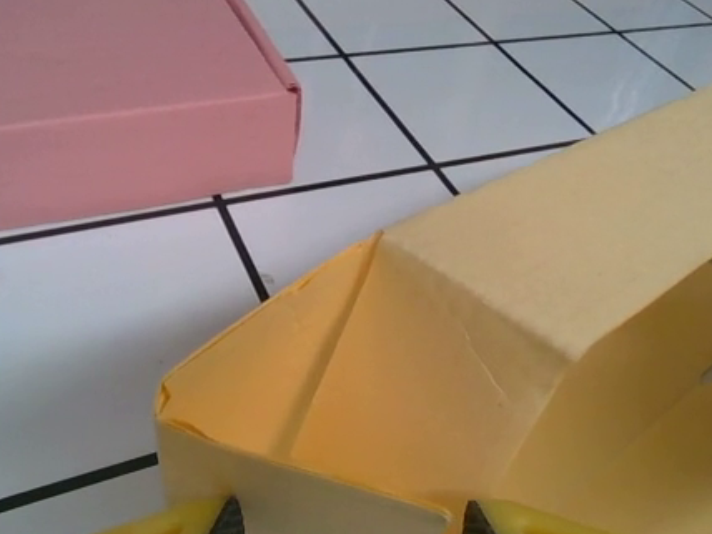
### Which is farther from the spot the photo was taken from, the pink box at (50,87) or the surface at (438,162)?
The surface at (438,162)

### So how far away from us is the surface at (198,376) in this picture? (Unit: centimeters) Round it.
9 centimeters

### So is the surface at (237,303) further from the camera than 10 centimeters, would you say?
Yep

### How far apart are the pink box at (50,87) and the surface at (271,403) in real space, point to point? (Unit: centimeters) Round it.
17 centimeters

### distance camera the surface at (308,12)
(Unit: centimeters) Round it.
39 centimeters

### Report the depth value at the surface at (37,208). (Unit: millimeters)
232 millimeters

